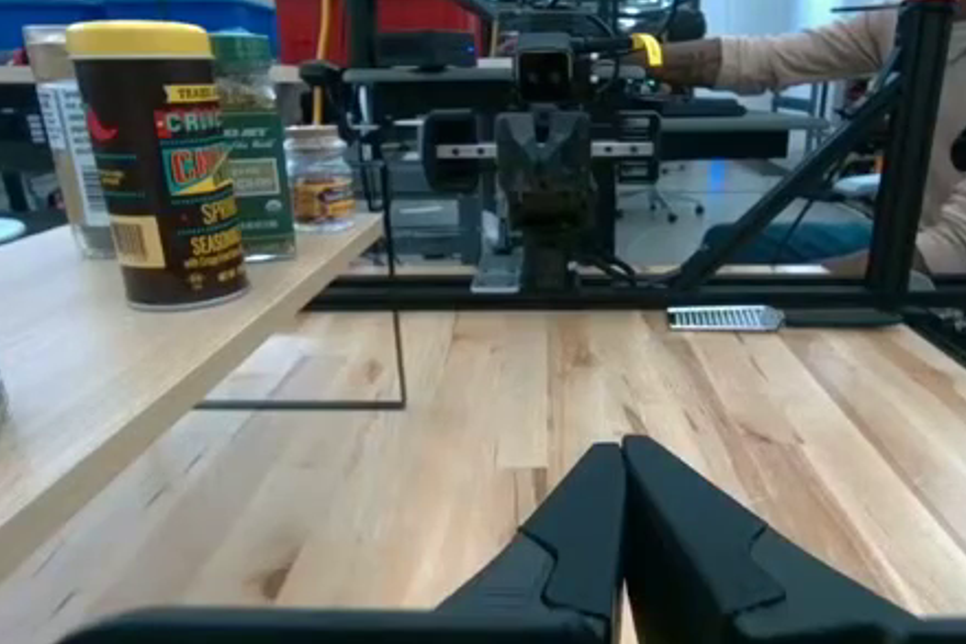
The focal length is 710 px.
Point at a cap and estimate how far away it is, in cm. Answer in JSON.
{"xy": [97, 40], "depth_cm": 26.2}
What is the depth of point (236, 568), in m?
0.344
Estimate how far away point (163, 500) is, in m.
0.388
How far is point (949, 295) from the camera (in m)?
0.783
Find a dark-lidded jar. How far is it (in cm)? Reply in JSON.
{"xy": [253, 128], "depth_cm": 35.4}
